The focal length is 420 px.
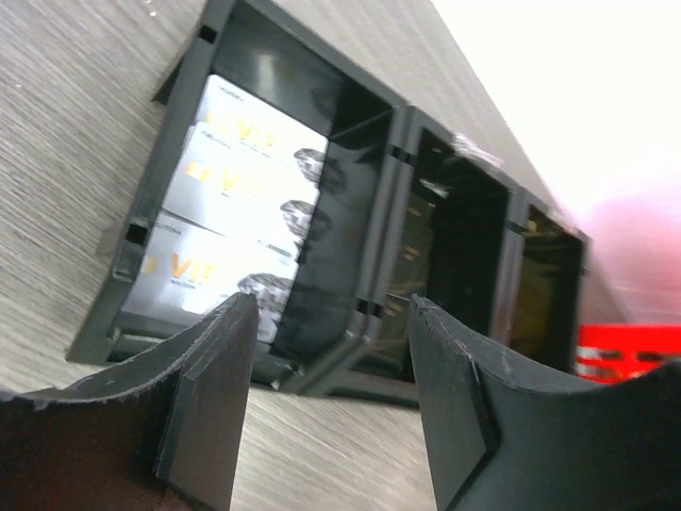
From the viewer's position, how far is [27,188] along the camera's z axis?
198 mm

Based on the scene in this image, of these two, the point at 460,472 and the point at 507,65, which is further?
the point at 507,65

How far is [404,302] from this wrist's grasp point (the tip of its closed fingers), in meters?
0.187

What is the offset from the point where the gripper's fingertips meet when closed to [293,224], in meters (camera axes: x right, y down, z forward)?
(-0.027, -0.040, 0.117)

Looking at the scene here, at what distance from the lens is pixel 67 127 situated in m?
0.209

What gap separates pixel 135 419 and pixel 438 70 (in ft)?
1.264

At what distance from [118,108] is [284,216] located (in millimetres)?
108

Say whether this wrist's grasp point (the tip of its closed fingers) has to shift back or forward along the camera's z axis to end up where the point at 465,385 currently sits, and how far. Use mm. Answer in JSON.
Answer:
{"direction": "back", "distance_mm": 53}

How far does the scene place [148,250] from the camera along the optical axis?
215mm

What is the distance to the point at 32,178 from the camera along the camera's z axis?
0.655ft

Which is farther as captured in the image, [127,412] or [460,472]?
[460,472]

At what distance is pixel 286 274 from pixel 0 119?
16.2 cm

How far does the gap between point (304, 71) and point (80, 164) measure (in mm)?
126

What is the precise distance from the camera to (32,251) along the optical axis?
7.80 inches

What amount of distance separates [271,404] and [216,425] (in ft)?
0.544

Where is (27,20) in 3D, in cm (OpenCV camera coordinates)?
(-15.3, -11.5, 20.2)

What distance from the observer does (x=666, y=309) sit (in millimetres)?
597

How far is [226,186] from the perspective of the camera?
241 millimetres

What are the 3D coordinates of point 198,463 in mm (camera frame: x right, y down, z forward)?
(-33, 48, 96)

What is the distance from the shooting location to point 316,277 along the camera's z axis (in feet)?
0.820

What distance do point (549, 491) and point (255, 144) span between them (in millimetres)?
234

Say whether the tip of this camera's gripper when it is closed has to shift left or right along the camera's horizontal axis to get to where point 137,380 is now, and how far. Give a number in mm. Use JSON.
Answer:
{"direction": "left", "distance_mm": 36}

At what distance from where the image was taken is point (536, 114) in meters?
0.442

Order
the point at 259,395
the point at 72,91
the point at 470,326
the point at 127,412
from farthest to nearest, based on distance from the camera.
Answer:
the point at 470,326
the point at 259,395
the point at 72,91
the point at 127,412

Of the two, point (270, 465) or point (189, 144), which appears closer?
point (189, 144)

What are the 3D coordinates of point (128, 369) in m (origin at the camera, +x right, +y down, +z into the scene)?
(-0.044, 0.023, 0.086)

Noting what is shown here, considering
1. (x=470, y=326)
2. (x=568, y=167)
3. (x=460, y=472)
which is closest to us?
(x=460, y=472)
